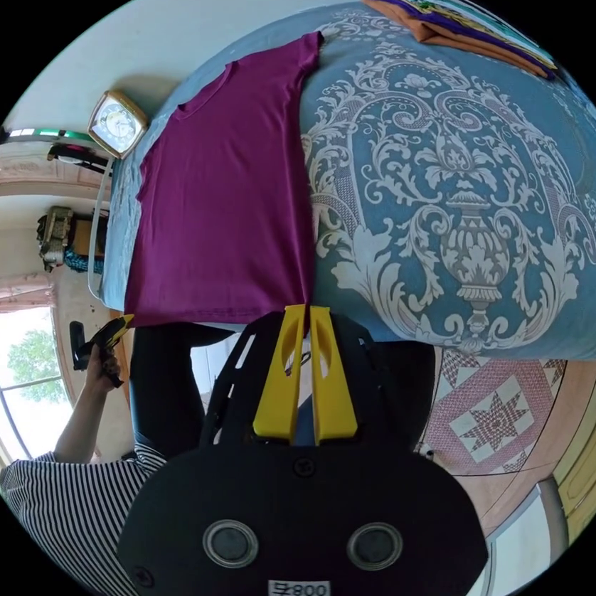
Of the spot at (398, 294) and the spot at (152, 354), the one farther from the camera is the spot at (152, 354).
Taking depth into account, the spot at (133, 296) and the spot at (180, 412) are 0.54 m apart.
Between the spot at (180, 412) and the spot at (161, 181), the one that comes first in depth is the spot at (180, 412).
Relative to the camera, the spot at (133, 296) sits at a depth of 0.71 m.
Out of the spot at (468, 305) and the spot at (178, 260), closest to the camera is the spot at (468, 305).
A string stretched from the spot at (152, 354) to the spot at (468, 305) would measure 0.85 m.
In the real scene, the spot at (398, 294) and the spot at (161, 181) are separated by 0.94 m, point to point.
